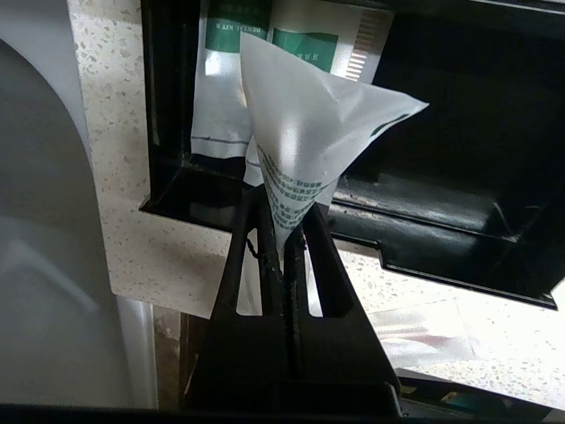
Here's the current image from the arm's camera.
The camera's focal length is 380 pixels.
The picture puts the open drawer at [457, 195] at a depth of 220 millimeters.
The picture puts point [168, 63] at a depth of 172 millimeters.
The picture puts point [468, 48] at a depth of 178 millimeters.
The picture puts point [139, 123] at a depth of 225 millimeters.
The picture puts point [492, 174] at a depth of 210 millimeters.
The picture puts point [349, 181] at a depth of 226 millimeters.
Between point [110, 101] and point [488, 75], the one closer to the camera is point [488, 75].
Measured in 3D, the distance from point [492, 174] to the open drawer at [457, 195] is 20 millimeters.
